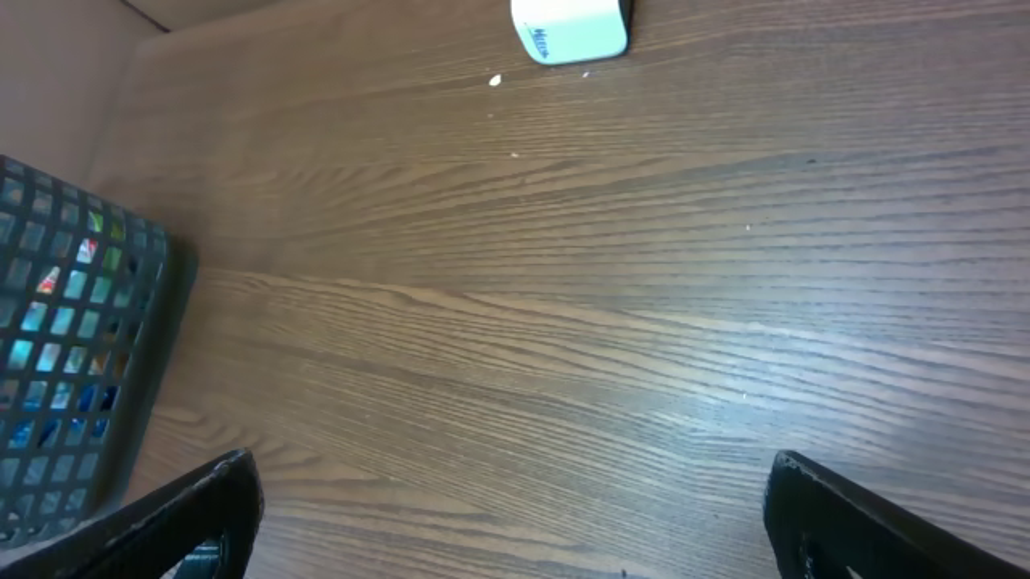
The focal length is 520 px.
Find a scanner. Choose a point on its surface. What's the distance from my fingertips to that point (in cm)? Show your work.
Where the fingertips would meet: pixel (508, 478), depth ≈ 9.5 cm
Scanner: pixel (567, 26), depth ≈ 41.5 cm
Ahead = object depth - fingertip depth = 41.5 - 9.5 = 32.0 cm
Right of the fingertips ≈ 4.6 cm
Down from the fingertips ≈ -24.3 cm
Distance = sqrt(ahead^2 + right^2 + down^2) = sqrt(32.0^2 + 4.6^2 + (-24.3)^2) = 40.4 cm
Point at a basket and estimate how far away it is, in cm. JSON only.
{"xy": [66, 370], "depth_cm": 51.5}
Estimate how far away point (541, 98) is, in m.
0.460
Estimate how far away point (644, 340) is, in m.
0.366
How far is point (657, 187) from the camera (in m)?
0.390
